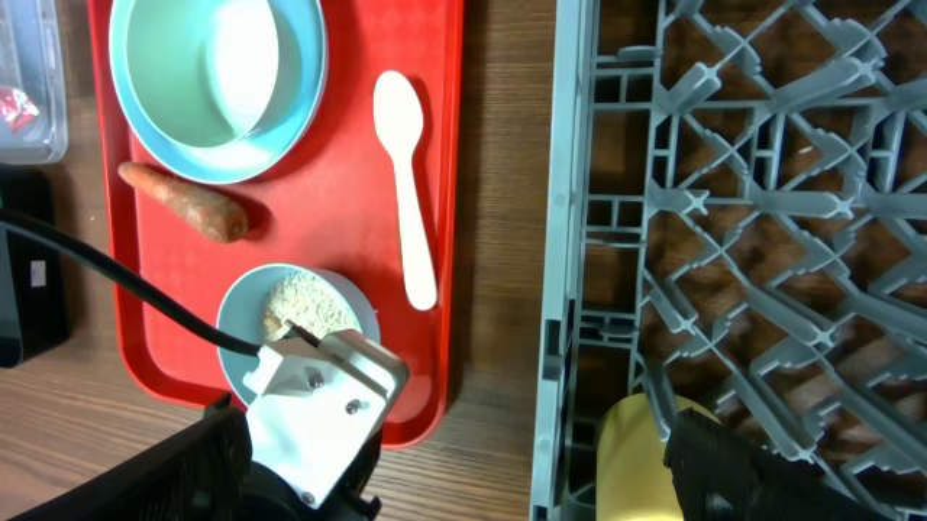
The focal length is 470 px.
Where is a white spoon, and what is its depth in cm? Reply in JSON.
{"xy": [397, 106], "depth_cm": 30.8}
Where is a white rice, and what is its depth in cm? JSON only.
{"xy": [304, 303], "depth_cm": 34.7}
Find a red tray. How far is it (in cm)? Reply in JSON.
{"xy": [326, 226], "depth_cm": 34.8}
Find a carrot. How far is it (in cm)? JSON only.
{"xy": [210, 212], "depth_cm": 34.0}
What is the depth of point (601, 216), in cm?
28.5
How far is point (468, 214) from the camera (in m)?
0.320
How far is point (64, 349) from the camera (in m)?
0.449
